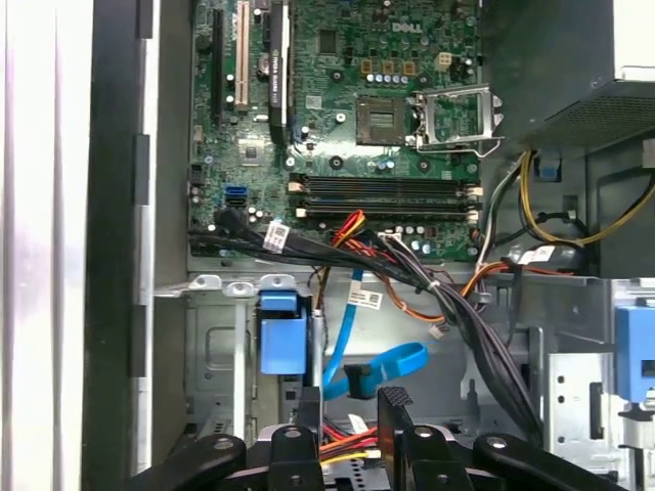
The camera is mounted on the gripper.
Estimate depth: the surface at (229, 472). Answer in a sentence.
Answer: The camera sees the surface at (229, 472) at a depth of 9.9 cm.
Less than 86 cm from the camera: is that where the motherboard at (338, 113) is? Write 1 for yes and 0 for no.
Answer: 1
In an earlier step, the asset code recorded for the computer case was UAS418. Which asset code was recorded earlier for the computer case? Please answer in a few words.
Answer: Asset code UAS418
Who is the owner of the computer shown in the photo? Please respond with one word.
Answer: Unknown
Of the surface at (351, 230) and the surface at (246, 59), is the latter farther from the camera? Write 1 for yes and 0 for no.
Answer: 1
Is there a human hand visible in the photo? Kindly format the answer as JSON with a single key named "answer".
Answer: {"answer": "no"}
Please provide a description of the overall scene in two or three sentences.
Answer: The photo looks down into an open metal computer case containing a green circuit board with slots and an open metal socket bracket. Bundles of black, orange, yellow and blue cables run across the middle of the case, and blue plastic parts are visible below. Black gripper fingers extend into view from the bottom edge.
